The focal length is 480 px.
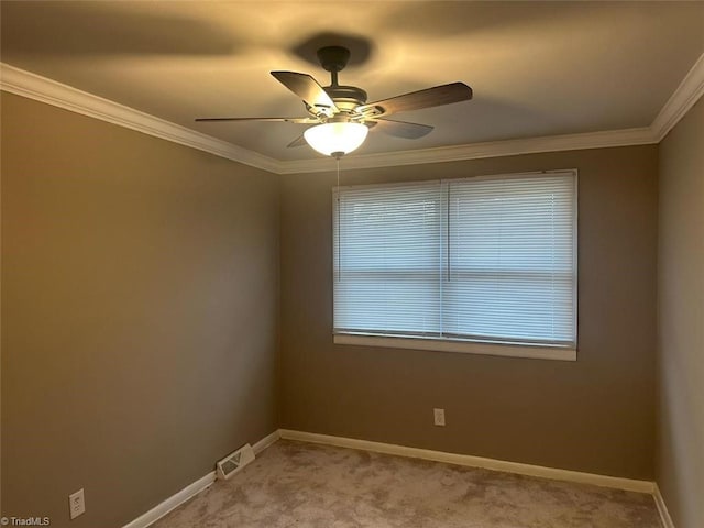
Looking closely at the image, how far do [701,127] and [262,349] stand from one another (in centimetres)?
319

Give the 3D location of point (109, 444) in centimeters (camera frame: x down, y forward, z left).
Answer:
(98, 261, 132)

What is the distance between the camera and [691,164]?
2348 millimetres

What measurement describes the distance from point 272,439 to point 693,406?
3.01 metres

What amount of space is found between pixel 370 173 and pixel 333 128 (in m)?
2.01

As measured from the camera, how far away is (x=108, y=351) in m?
2.60

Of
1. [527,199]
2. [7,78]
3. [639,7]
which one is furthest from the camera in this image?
[527,199]

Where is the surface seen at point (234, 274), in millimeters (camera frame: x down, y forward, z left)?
(78, 3594, 874)

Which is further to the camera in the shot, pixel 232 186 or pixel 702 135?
pixel 232 186

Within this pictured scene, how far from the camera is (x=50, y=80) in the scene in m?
2.22

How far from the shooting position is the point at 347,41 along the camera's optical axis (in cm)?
181

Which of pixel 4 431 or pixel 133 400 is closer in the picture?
pixel 4 431

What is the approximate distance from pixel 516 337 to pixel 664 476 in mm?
1165

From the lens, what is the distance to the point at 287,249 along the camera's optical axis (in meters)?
4.14

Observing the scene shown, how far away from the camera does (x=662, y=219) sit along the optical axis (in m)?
2.98

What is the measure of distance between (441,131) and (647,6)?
159 centimetres

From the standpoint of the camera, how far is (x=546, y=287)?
3363 millimetres

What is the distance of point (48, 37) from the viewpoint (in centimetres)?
179

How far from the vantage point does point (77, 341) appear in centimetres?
244

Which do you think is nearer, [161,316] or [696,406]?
[696,406]

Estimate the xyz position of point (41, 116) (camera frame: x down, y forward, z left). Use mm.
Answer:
(-696, 2266, 1462)

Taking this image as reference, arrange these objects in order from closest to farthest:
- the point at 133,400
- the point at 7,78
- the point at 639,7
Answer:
the point at 639,7
the point at 7,78
the point at 133,400

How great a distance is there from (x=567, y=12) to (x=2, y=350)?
2.60 metres
